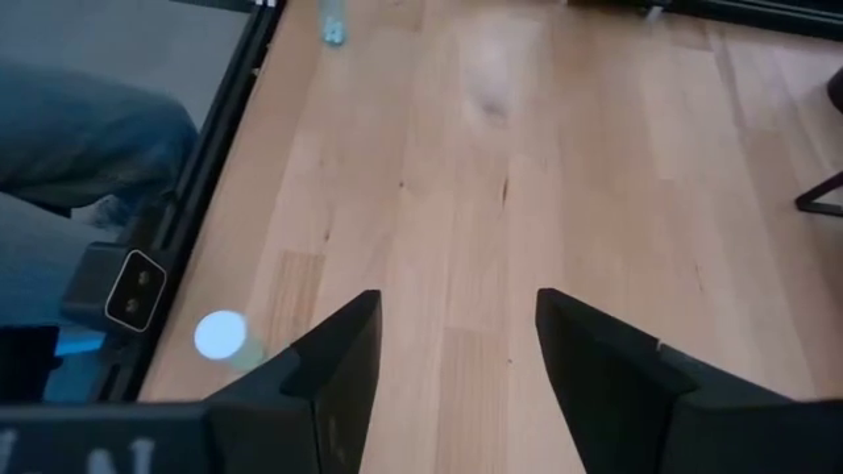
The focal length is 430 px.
[request] Could you tell me the width of the white cap in inches?
[reply] 1.1in or so.
[request] Depth reading at the white cap in inches?
[reply] Around 9.2in.
